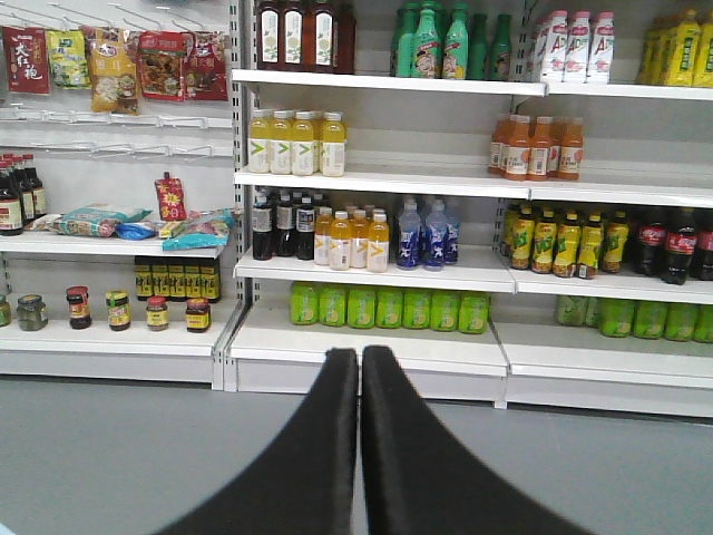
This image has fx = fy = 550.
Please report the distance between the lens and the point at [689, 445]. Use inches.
65.0 inches
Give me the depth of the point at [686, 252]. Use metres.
1.697 metres
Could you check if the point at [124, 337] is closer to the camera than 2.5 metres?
yep
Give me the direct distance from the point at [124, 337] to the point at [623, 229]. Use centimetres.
164.7 centimetres
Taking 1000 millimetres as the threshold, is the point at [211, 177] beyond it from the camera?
yep
